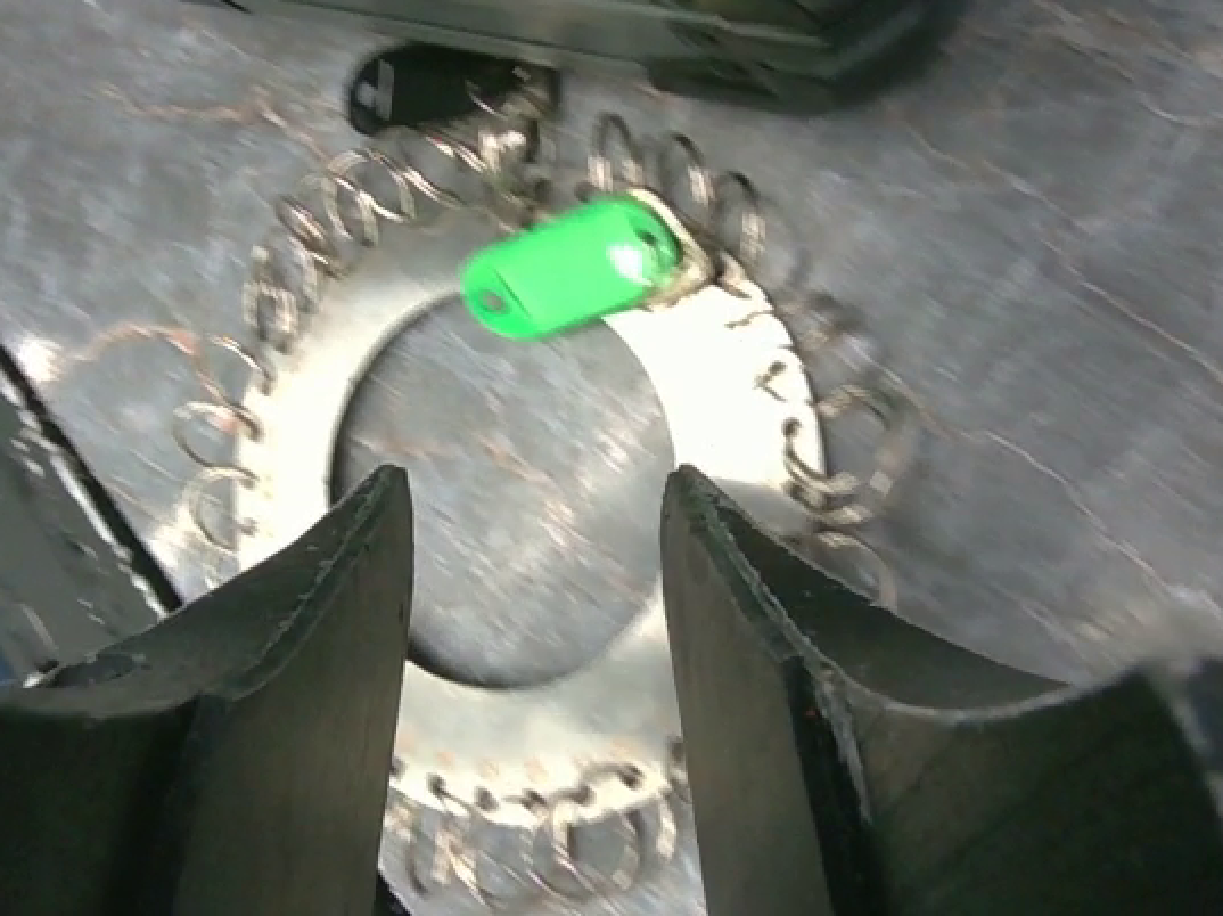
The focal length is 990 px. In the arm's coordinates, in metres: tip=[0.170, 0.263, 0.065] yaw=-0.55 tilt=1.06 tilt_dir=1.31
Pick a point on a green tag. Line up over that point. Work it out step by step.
Green tag: at (575, 272)
Going straight down, the gripper lands at: (661, 481)
Offset right in the image ≈ -0.012 m
Offset up in the image ≈ 0.041 m
Image right, in the arm's axes = (cos(yaw), sin(yaw)) = (cos(-0.55), sin(-0.55)) = (0.853, -0.523)
Image up, in the arm's axes = (-sin(yaw), cos(yaw)) = (0.523, 0.853)
Move = offset right × image right + offset up × image up = -0.012 × (0.853, -0.523) + 0.041 × (0.523, 0.853) = (0.011, 0.041) m
Goal = tip + move = (0.170, 0.263) + (0.011, 0.041) = (0.181, 0.304) m
Length of the move = √(0.011² + 0.041²) = 0.042 m
Lined up already (within 0.02 m)? 0.042 ≥ 0.02, so no
